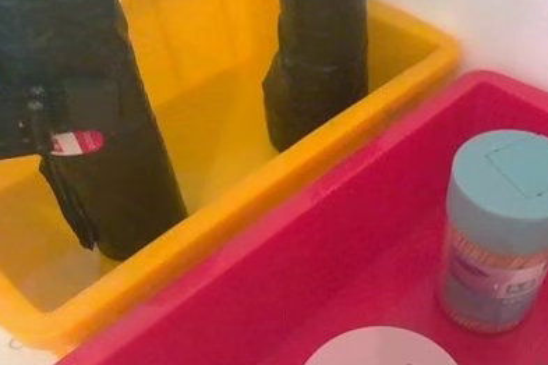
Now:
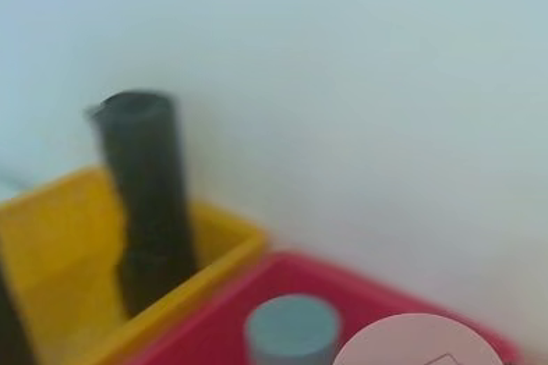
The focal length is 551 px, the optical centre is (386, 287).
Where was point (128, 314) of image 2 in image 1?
[277, 146]
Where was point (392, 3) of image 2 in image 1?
out of view
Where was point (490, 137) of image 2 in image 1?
out of view
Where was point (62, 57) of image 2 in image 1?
out of view
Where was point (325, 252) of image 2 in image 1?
[544, 76]
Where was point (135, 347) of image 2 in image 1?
[295, 184]
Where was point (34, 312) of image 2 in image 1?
[171, 132]
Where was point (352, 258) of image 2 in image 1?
out of view
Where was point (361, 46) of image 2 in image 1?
out of view
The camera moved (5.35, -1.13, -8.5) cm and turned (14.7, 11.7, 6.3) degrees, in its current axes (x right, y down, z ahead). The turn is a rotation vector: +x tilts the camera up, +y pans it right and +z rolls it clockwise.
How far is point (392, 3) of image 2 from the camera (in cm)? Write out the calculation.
Match in image 1: out of view, so can't triangulate
Estimated depth ≈ 26.9 cm
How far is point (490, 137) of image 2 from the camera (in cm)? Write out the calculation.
Match in image 1: out of view, so can't triangulate
Estimated depth ≈ 27.9 cm
